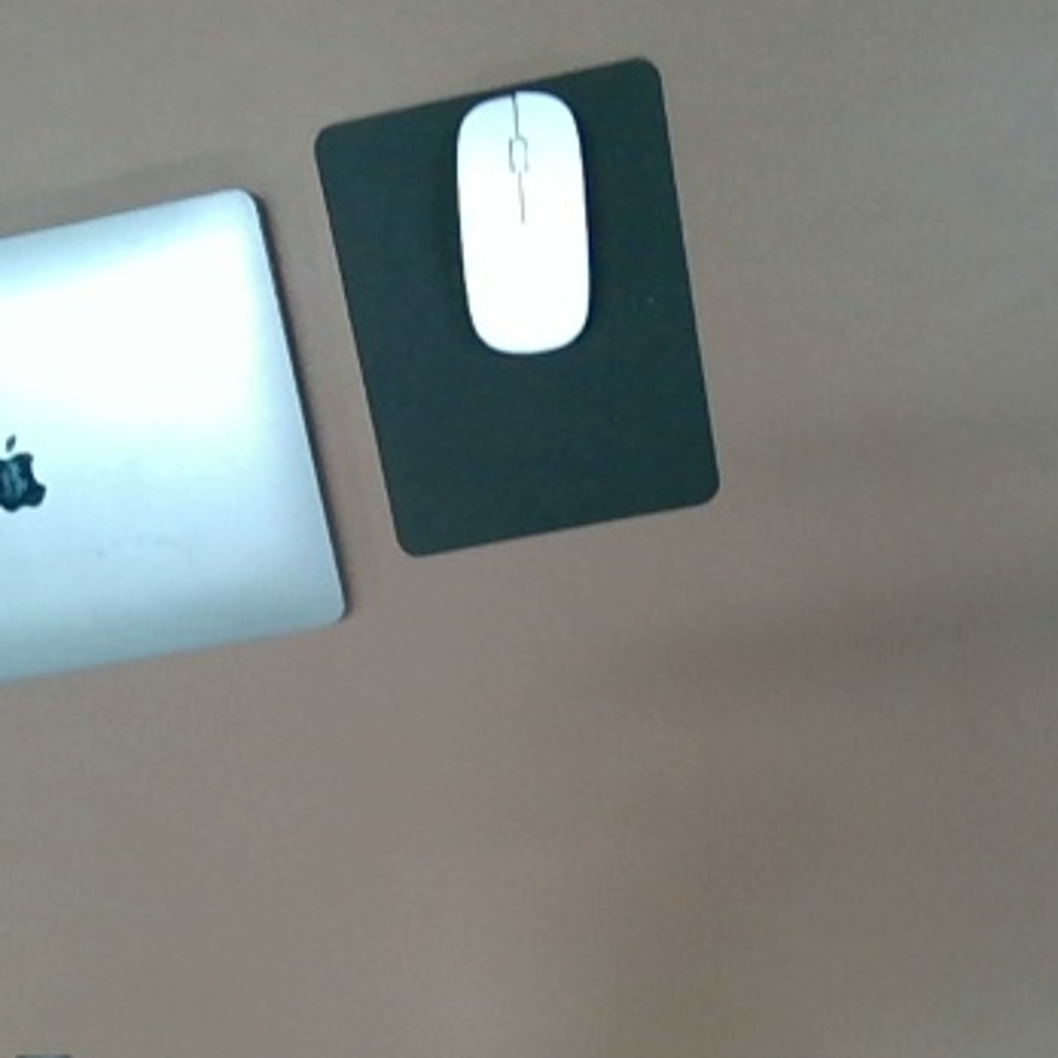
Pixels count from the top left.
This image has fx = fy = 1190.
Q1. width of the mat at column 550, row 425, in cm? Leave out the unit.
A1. 16.2

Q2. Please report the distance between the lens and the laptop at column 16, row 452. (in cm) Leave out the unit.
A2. 58.9

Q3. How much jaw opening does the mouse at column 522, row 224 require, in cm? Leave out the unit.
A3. 5.7

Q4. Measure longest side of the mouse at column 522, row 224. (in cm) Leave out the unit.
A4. 11.3

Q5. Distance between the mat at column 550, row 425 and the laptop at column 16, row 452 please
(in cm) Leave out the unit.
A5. 26.7

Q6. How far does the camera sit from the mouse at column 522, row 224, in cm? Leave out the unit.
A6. 54.0

